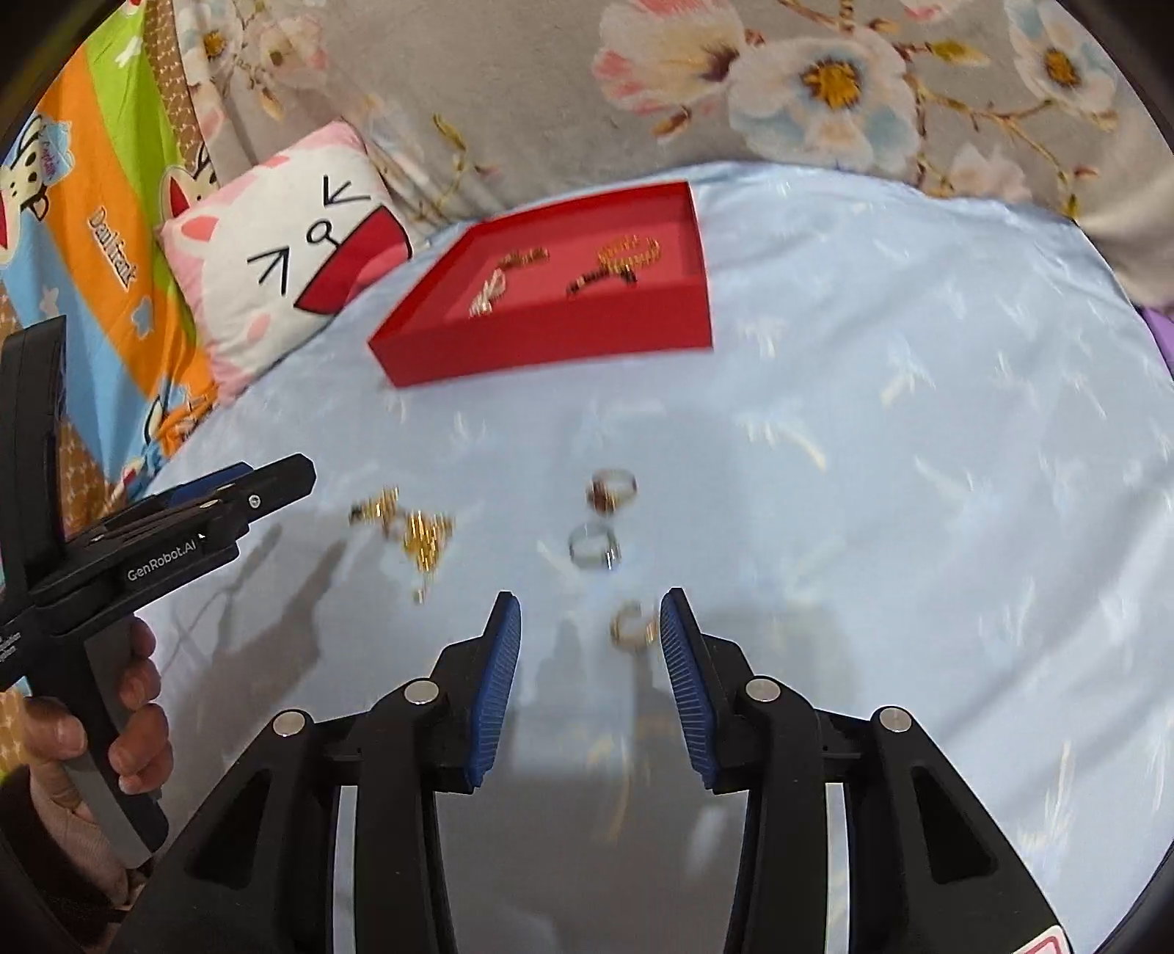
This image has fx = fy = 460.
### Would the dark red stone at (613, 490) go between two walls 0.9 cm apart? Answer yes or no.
No

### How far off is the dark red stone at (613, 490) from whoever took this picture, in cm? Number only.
21.1

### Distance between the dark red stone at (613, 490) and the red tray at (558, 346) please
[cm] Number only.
12.0

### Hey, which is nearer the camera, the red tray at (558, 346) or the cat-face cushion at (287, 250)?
red tray

